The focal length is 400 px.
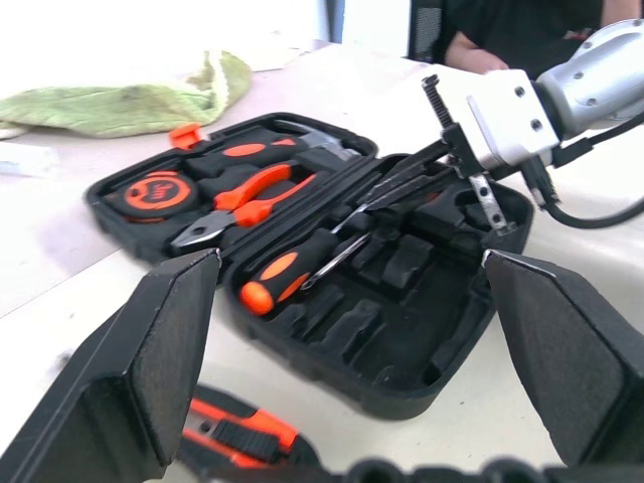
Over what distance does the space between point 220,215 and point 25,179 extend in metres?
0.218

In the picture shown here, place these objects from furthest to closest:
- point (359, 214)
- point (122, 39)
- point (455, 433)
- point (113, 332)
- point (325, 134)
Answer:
point (122, 39), point (325, 134), point (359, 214), point (455, 433), point (113, 332)

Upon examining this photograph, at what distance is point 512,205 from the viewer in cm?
31.8

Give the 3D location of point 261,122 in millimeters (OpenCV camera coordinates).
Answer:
(-64, -128, 421)

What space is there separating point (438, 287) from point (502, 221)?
58 mm

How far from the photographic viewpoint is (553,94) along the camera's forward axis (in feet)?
0.711

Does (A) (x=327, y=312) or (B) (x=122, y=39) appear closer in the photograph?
(A) (x=327, y=312)

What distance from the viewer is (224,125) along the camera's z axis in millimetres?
474

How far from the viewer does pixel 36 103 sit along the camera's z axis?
1.336 feet

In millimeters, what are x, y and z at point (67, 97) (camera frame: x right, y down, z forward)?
(-267, -154, 414)

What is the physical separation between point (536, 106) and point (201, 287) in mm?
207

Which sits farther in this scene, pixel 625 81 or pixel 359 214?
pixel 359 214

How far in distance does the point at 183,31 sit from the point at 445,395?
0.626m

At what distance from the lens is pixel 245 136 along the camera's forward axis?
0.394 metres

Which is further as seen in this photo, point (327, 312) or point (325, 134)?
point (325, 134)

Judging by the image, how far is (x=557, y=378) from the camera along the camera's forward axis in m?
0.072

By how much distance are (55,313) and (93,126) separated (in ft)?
0.822

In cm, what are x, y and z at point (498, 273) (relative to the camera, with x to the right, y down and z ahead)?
(4.3, 0.7, 9.7)

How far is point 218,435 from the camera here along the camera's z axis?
17.4cm

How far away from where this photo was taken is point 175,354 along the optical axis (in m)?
0.072

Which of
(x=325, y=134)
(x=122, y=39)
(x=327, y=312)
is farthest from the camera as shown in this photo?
(x=122, y=39)

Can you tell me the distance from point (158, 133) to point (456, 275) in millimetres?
357

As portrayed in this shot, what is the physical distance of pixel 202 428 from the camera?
18.1cm
